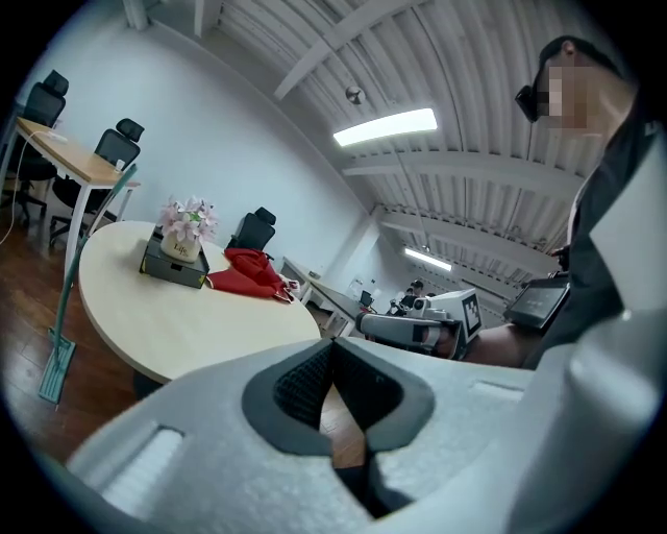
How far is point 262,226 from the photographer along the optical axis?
2.215 metres

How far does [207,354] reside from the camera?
0.804 feet

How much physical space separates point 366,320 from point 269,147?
268.8 cm

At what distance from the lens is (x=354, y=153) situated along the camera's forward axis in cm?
249.5

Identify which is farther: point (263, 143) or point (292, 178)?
point (292, 178)

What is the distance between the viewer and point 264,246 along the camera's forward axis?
7.536ft

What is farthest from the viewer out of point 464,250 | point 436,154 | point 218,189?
point 464,250

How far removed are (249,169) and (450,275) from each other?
5.316 m

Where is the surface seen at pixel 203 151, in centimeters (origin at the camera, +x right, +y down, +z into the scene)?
(-168.4, -147.8, 142.6)

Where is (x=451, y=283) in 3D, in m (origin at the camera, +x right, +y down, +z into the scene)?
(3.472, 0.521, 3.989)

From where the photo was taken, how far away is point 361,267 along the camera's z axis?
388.4 centimetres

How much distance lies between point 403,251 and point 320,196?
10.535 feet

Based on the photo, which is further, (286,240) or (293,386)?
(286,240)

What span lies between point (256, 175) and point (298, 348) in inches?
101.24

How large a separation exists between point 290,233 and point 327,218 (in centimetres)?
79.6

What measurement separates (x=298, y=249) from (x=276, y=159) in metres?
1.556

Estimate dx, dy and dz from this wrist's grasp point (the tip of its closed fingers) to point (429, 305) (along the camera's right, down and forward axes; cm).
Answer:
(13.8, 0.7, 10.4)

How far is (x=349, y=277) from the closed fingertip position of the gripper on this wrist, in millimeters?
3440

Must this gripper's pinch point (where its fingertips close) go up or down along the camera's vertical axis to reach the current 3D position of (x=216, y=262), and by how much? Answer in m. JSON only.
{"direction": "up", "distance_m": 0.069}

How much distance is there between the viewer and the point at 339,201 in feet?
9.732

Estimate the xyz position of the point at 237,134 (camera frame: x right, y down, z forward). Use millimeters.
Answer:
(-1318, -1800, 1578)

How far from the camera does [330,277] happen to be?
343.9cm

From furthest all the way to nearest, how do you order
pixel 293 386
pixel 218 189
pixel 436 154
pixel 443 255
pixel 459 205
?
pixel 443 255, pixel 459 205, pixel 218 189, pixel 436 154, pixel 293 386

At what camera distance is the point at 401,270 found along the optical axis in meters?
4.944

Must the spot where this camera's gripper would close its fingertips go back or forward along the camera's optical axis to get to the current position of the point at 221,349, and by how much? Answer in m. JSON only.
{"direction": "forward", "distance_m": 0.170}

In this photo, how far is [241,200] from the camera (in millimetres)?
1984
